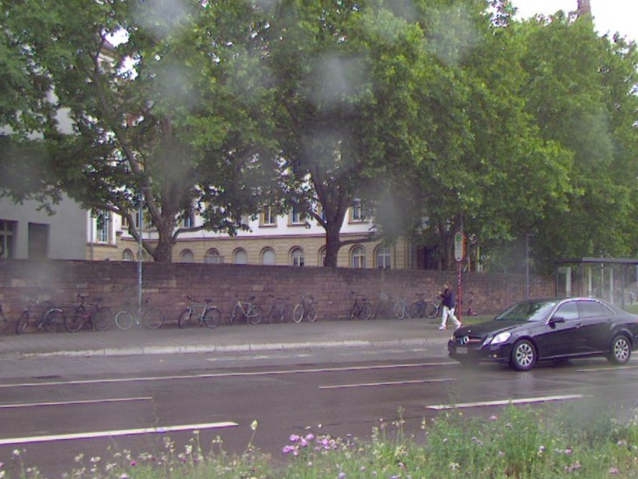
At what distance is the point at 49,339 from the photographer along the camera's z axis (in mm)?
19728

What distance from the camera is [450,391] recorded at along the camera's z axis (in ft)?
20.0

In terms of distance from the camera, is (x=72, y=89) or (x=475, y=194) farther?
(x=475, y=194)

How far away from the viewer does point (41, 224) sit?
1364 inches

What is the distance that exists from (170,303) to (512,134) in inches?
625

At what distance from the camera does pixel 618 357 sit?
1707cm

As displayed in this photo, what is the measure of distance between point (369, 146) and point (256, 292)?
25.1 feet

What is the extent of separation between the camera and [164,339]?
20.3 metres

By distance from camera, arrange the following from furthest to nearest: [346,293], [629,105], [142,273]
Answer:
[629,105]
[346,293]
[142,273]

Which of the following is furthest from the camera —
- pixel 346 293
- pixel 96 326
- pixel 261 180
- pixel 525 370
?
pixel 261 180

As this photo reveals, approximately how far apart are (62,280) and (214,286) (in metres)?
5.96

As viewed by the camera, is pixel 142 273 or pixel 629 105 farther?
pixel 629 105

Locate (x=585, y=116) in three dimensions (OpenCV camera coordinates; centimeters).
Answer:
(1228, -547, 3576)

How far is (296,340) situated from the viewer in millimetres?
21359

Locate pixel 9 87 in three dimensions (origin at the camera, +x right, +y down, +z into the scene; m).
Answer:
(-7.80, -3.67, 18.76)

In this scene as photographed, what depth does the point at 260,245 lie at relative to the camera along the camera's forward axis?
68.9 metres

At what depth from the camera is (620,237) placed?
56.7 m

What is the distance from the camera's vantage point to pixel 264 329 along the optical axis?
76.6ft

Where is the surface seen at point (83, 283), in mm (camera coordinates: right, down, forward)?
(-7651, 1383, 24054)

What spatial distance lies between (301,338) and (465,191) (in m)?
11.6

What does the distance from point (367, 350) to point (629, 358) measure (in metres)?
6.48

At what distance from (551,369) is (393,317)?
16.4 m

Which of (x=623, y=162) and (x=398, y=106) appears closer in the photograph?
(x=398, y=106)
